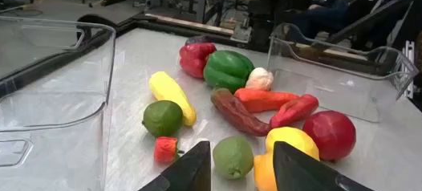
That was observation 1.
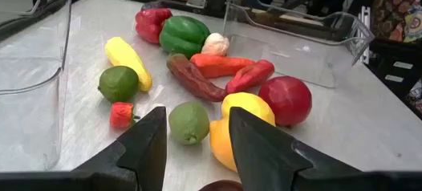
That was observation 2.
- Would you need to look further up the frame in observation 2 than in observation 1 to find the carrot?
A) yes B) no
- A
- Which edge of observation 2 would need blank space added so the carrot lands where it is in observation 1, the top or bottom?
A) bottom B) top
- B
